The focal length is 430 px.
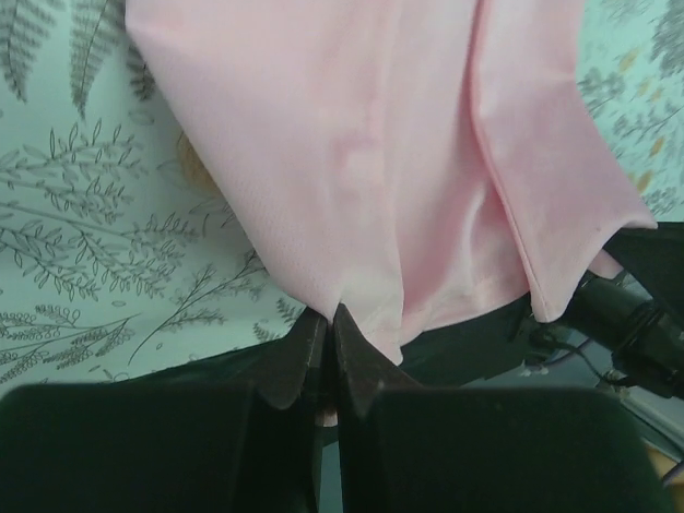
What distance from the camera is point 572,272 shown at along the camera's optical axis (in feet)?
0.754

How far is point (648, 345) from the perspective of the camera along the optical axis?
38.2cm

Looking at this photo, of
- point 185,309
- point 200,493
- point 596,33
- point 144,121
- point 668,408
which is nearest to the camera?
point 200,493

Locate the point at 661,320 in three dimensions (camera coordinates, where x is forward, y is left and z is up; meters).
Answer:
(0.385, -0.285, -0.057)

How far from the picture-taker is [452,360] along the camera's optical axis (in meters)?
0.389

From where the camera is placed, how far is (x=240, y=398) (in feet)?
0.110

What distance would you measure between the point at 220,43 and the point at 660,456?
72.6 centimetres

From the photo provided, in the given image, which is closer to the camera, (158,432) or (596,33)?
(158,432)

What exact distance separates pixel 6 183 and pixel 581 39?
33.5 centimetres

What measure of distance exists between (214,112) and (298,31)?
0.170 feet

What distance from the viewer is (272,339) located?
0.838 ft

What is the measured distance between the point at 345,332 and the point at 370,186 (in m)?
0.107

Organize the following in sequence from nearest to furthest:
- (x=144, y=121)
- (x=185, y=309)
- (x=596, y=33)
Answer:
1. (x=144, y=121)
2. (x=185, y=309)
3. (x=596, y=33)

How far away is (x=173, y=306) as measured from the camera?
20.8 cm

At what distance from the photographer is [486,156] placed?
235 millimetres

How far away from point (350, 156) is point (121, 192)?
0.099 m

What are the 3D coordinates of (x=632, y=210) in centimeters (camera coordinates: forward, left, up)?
(22.3, -15.0, 2.4)

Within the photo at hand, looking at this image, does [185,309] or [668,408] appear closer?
[185,309]

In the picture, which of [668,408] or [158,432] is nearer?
[158,432]

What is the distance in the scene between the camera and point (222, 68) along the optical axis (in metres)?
0.159

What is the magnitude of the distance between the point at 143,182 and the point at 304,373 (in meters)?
0.129

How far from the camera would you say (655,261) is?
22.4 cm

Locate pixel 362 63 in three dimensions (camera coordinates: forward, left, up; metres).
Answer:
(0.194, -0.009, 0.087)
